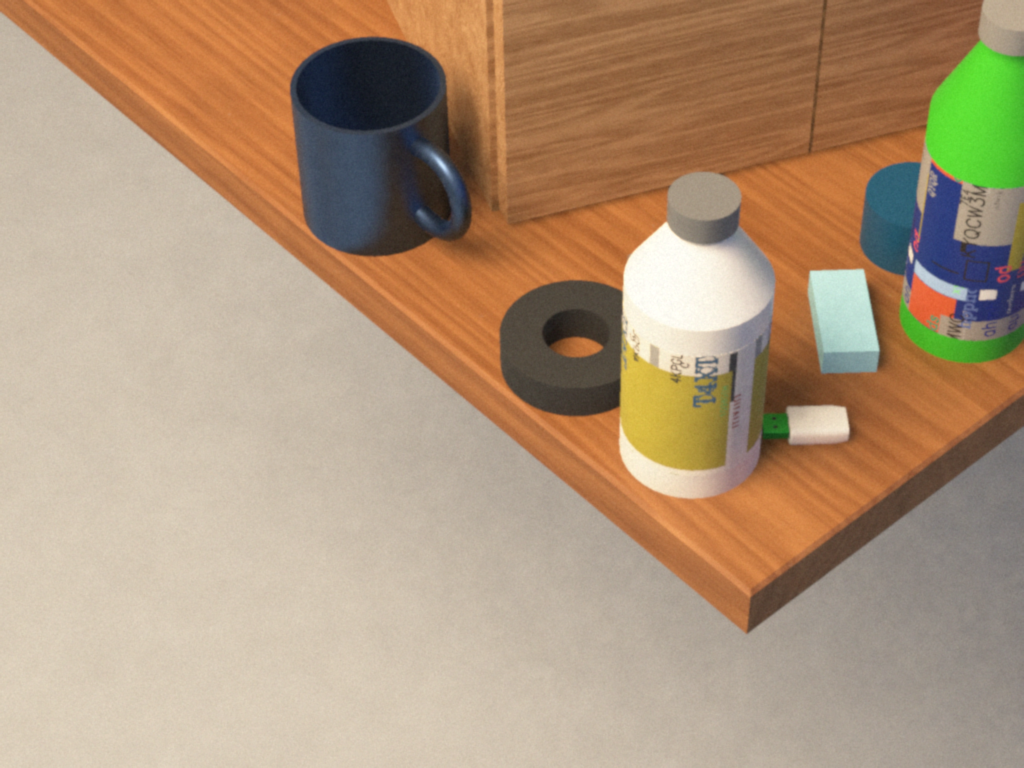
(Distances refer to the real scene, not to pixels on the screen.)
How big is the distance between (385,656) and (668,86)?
1.01 m

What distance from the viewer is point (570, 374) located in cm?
103.0

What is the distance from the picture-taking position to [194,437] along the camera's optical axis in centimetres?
220.5

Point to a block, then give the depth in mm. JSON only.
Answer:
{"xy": [843, 321], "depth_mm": 1058}

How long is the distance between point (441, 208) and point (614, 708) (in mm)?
939

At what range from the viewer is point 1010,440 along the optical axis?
7.165 feet

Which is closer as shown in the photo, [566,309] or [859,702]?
[566,309]

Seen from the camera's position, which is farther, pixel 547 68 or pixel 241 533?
pixel 241 533

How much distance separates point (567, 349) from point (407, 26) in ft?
0.83

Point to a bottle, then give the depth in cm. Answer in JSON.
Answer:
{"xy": [695, 345], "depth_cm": 93.2}

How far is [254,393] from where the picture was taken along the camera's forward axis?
2.25 metres

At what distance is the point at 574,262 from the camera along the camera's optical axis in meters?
1.11

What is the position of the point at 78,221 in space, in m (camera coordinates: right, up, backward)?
(-0.469, 0.176, -2.429)

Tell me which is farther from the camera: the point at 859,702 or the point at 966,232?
the point at 859,702

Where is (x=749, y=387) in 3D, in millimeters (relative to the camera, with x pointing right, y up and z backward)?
(102, -2, -963)

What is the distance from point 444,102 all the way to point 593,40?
0.08 metres

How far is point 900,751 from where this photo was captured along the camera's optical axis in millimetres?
1935

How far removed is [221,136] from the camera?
1182 millimetres

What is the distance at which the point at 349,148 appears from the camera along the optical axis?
106.6 cm
